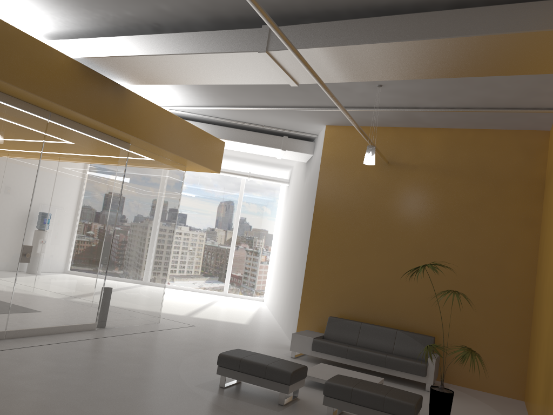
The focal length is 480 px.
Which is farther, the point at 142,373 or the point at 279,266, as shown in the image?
the point at 279,266

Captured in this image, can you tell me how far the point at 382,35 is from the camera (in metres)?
4.97

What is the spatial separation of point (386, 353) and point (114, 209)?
17.2 ft

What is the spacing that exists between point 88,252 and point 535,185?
7579 mm

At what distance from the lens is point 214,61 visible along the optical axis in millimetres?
6102

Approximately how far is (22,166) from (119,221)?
210 centimetres

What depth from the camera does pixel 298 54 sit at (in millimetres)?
4918

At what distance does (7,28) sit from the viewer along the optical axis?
5775 millimetres

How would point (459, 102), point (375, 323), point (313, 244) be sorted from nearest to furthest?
point (459, 102), point (375, 323), point (313, 244)

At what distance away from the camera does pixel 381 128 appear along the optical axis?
30.7 feet

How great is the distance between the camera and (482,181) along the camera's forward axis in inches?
333

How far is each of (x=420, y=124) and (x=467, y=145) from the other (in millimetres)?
911

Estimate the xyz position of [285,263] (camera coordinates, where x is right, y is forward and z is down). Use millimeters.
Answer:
(240, 12887, 1504)

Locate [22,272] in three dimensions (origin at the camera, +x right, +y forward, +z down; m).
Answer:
(-3.63, 6.84, 0.92)

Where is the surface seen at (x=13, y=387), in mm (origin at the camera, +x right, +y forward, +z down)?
(-2661, 4841, 1820)

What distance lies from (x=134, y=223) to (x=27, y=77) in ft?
11.2

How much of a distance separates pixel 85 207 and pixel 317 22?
15.7ft

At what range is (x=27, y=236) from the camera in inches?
270

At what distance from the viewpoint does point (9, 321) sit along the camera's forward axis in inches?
265

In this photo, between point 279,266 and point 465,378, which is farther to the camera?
point 279,266

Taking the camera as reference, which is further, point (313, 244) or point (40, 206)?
point (313, 244)

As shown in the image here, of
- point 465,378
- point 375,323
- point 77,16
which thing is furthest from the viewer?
point 375,323

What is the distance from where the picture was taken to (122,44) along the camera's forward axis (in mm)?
6477
